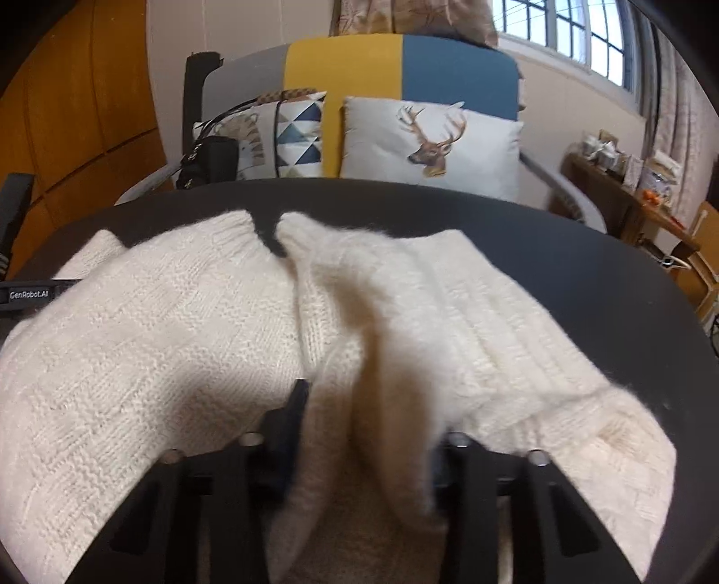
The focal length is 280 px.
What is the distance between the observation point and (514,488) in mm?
62

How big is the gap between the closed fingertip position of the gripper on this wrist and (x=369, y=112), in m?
0.776

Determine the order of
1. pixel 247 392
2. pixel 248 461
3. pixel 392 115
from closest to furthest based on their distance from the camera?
pixel 248 461 < pixel 247 392 < pixel 392 115

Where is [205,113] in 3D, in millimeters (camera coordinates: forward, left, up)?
(734, 561, 756)

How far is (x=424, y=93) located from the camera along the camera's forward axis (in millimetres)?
610

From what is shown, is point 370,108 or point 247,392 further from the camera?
point 370,108

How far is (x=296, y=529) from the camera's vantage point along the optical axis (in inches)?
2.80

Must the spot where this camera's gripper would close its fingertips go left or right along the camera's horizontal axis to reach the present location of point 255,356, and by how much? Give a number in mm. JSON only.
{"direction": "left", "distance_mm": 52}

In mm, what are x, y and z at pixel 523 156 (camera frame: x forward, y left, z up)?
(625, -514, 478)

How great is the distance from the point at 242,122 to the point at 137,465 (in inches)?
36.87

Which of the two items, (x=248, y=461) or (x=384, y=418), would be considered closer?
(x=248, y=461)

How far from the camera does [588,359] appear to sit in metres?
0.160

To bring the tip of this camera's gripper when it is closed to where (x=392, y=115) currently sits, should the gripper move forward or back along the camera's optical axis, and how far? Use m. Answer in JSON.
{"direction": "forward", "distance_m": 0.480}

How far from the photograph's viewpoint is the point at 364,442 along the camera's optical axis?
0.100 m

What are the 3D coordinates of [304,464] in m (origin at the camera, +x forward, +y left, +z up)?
(0.085, 0.017, -0.052)

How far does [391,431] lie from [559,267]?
26.2 centimetres

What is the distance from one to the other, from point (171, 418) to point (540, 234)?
0.387 meters

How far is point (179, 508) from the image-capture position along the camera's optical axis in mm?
49

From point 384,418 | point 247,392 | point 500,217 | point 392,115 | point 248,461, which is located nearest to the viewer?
point 248,461

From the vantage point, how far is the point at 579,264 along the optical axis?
9.24 inches

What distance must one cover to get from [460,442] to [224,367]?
111 millimetres

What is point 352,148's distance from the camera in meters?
0.693

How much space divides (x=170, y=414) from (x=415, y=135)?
775mm

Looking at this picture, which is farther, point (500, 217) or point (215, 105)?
point (215, 105)

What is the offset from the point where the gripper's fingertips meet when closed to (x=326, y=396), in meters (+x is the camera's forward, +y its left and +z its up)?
(-0.022, 0.012, 0.004)

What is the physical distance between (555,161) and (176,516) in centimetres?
141.8

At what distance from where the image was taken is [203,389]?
114 millimetres
